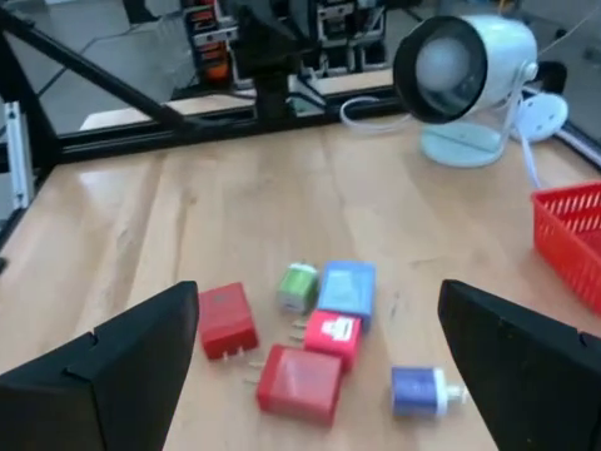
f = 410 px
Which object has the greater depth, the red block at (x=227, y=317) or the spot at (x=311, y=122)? The spot at (x=311, y=122) is further away.
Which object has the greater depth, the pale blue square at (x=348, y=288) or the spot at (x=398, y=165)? The spot at (x=398, y=165) is further away.
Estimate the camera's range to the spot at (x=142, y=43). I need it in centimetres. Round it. That's 353 centimetres.
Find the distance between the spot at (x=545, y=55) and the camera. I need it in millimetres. I'd estimate 2791 millimetres.
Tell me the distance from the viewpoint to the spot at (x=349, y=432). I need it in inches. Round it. Its depth is about 11 inches.
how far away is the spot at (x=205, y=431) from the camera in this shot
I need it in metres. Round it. About 0.29 metres from the camera.
